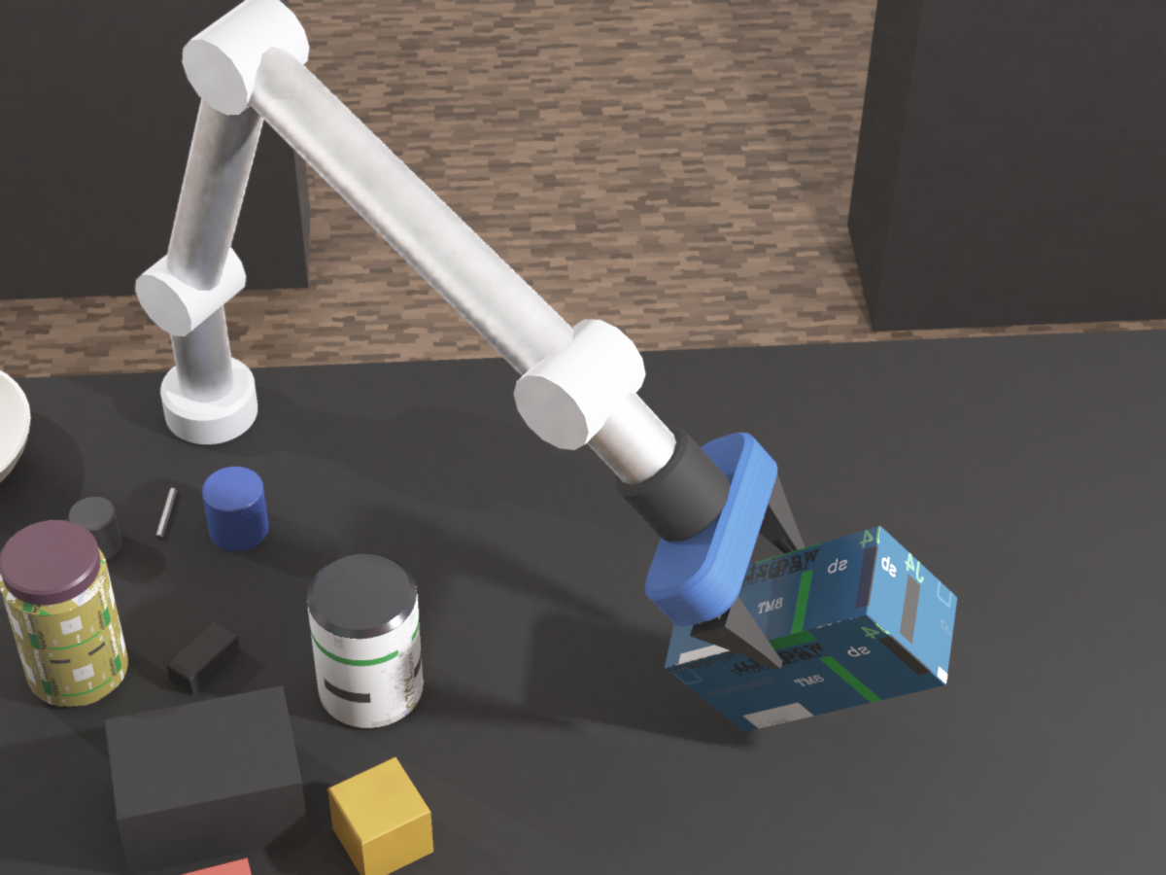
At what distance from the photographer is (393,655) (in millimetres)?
1458

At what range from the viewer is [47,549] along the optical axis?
1452 mm

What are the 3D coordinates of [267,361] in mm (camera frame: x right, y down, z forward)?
(-422, -102, 2887)

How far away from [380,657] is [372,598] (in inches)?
1.59

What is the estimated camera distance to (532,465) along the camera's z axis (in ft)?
5.532

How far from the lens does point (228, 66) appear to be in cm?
136.9

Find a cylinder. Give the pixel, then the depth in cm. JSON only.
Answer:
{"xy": [99, 523], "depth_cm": 158.9}

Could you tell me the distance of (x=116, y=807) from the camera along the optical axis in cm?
138.5

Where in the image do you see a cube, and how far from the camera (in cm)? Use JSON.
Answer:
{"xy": [381, 819], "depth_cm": 140.2}

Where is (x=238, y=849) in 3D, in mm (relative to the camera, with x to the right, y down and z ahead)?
(-229, 274, 1437)

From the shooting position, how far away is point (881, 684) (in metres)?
1.396

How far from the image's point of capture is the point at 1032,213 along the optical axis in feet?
9.186

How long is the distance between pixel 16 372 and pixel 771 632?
1.734 meters

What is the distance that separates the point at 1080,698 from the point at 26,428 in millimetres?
809

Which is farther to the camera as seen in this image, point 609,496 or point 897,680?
point 609,496

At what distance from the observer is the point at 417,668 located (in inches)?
59.00

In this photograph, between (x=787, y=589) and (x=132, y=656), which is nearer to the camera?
(x=787, y=589)

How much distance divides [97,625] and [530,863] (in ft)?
1.102

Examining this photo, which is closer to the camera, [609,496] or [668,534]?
[668,534]
